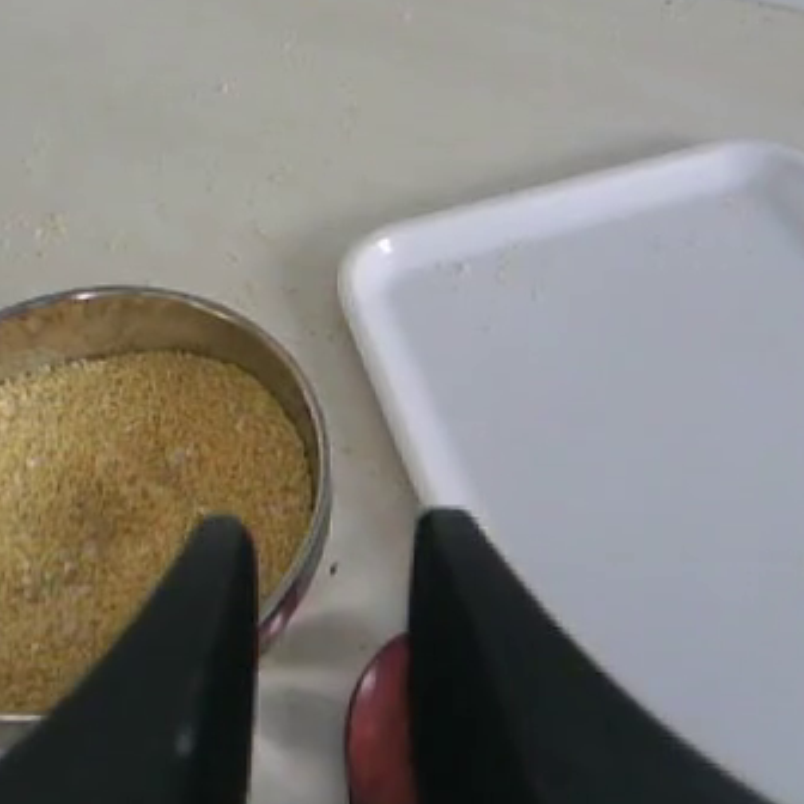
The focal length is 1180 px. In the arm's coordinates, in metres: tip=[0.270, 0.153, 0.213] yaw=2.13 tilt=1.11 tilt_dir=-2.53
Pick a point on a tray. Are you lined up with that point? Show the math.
Tray: pixel (750, 458)
Where the gripper would land if lowered vertically: below the picture
Offset right in the picture ≈ 0.124 m
Offset up in the picture ≈ 0.169 m
Picture right, in the arm's axes = (cos(yaw), sin(yaw)) = (cos(2.13), sin(2.13)) = (-0.531, 0.848)
Picture up, in the arm's axes = (-sin(yaw), cos(yaw)) = (-0.848, -0.531)
Move = offset right × picture right + offset up × picture up = 0.124 × (-0.531, 0.848) + 0.169 × (-0.848, -0.531) = (-0.209, 0.015) m
New position = tip + move = (0.270, 0.153) + (-0.209, 0.015) = (0.061, 0.168) m
Length of the move = √((-0.209)² + 0.015²) = 0.210 m
Lined up (within 0.02 m)? 0.210 ≥ 0.02, so no
